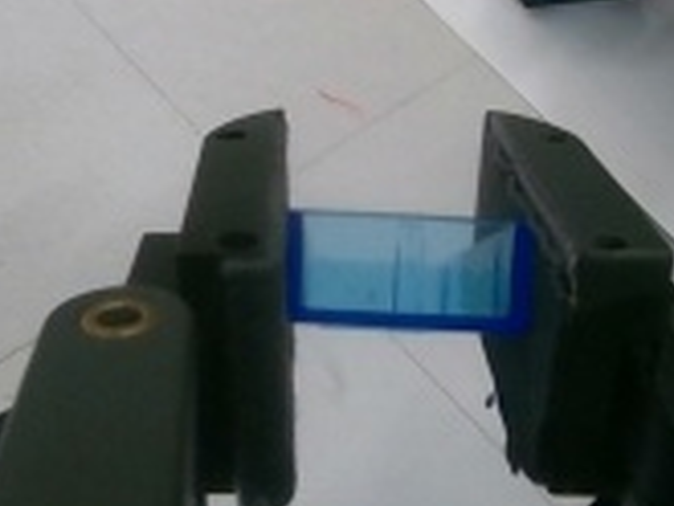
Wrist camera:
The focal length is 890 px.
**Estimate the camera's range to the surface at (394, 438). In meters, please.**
0.198 m.

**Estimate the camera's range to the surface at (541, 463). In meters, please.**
0.093 m.

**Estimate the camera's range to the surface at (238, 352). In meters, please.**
0.086 m.

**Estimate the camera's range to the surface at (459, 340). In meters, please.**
0.217 m.

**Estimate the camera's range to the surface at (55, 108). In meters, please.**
0.218 m.

